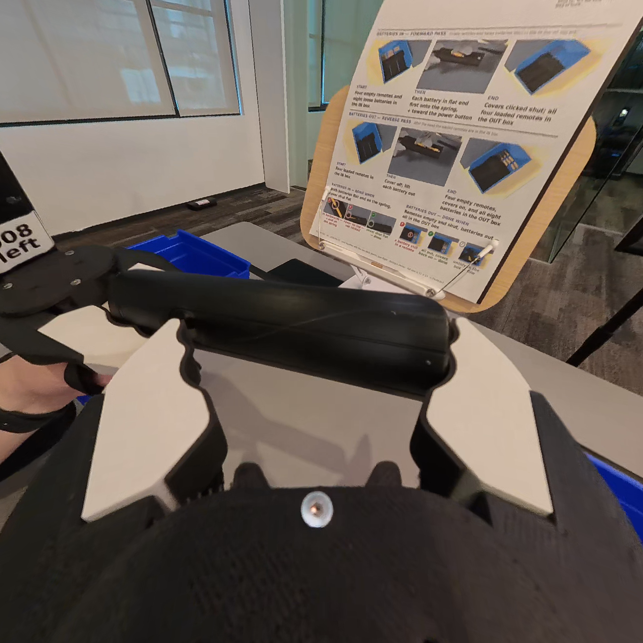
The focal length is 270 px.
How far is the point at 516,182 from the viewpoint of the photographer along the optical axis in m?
0.30

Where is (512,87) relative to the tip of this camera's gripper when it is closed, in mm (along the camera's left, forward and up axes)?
(-207, 146, 246)

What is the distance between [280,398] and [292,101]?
362.6 centimetres

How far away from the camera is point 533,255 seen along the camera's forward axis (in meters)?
2.35

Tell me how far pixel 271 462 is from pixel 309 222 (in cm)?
37.8

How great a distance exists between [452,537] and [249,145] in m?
3.77

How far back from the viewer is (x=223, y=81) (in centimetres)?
266.3

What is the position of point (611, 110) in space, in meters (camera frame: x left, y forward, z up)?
(-3.809, 3.549, 2.774)

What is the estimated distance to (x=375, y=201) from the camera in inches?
15.74

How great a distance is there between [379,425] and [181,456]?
34.6cm

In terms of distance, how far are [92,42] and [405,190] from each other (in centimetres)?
295.5

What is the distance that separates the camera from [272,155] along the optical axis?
3.19 m

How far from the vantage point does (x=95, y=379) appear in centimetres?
16.7

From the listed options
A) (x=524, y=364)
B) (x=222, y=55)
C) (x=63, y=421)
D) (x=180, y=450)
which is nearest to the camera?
(x=180, y=450)

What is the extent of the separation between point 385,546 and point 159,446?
0.05 metres

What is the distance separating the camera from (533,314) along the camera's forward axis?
1737 millimetres

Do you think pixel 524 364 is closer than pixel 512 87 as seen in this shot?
No

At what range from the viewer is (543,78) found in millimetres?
277

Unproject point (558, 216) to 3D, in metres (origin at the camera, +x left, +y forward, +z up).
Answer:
(-2.718, 3.090, 1.199)

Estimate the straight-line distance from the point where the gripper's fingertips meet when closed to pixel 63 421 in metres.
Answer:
0.40

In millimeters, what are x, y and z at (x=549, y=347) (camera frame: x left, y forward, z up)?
(-1280, 1516, -146)

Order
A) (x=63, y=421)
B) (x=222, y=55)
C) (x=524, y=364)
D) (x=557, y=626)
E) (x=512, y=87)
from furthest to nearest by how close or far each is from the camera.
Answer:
(x=222, y=55)
(x=524, y=364)
(x=63, y=421)
(x=512, y=87)
(x=557, y=626)

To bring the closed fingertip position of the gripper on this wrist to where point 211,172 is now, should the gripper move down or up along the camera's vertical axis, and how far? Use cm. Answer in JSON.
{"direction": "up", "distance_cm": 159.0}

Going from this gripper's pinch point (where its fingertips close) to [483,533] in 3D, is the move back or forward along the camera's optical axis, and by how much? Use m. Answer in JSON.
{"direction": "back", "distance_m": 0.098}

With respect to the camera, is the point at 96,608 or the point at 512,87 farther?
the point at 512,87

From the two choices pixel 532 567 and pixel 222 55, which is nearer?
pixel 532 567

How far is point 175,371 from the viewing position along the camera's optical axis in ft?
0.29
